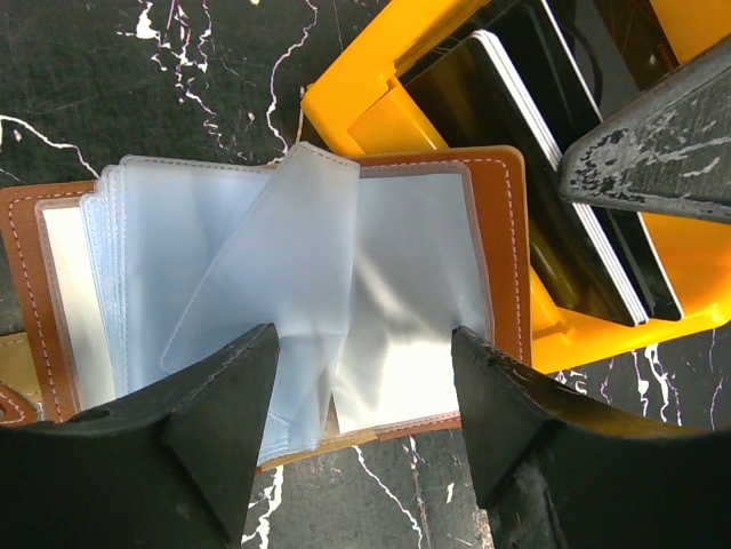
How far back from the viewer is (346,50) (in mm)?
119

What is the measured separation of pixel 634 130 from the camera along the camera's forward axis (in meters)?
0.090

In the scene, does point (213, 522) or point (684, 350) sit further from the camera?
point (684, 350)

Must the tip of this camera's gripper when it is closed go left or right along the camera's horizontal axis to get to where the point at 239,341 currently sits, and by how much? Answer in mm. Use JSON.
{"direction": "left", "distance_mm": 34}

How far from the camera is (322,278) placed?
14.6cm

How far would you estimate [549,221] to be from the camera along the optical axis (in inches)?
4.74

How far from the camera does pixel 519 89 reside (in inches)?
4.12

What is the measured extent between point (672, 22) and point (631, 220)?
0.152 meters

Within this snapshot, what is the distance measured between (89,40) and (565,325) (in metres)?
0.172

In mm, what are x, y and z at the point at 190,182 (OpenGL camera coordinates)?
(-54, 29, -134)

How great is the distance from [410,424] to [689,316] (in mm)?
94

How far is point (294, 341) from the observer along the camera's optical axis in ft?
0.500

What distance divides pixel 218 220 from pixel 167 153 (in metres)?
0.029

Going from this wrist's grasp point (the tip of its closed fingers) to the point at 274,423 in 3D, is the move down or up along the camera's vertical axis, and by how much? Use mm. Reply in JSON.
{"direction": "down", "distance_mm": 31}

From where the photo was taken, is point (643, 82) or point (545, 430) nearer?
point (545, 430)

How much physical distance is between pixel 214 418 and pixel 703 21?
25.2 cm

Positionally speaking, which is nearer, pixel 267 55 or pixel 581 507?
pixel 581 507

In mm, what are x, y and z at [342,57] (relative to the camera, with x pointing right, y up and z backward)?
(-7, 60, -120)

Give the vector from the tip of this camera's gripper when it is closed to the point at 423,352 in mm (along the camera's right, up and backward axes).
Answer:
(21, -6, -4)

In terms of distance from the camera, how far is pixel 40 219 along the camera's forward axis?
12.5 centimetres

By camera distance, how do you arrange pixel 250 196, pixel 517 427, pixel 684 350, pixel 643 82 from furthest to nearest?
pixel 684 350
pixel 643 82
pixel 250 196
pixel 517 427

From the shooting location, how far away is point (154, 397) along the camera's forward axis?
8.4 centimetres

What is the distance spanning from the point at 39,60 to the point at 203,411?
12.0 centimetres

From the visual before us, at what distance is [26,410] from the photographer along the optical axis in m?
0.132

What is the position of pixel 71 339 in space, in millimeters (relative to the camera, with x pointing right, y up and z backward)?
(-86, -18, -129)

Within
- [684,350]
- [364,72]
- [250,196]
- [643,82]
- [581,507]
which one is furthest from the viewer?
[684,350]

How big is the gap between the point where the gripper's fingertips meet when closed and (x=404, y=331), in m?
0.015
